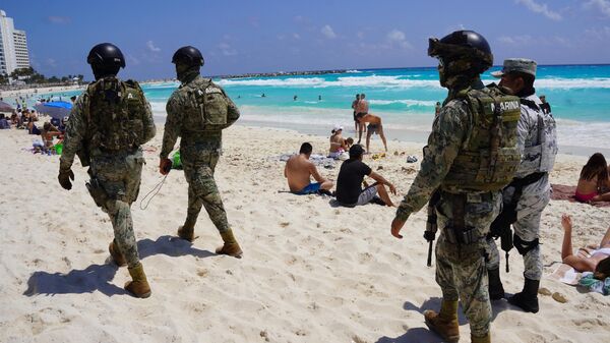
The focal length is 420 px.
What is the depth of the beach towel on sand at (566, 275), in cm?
428.1
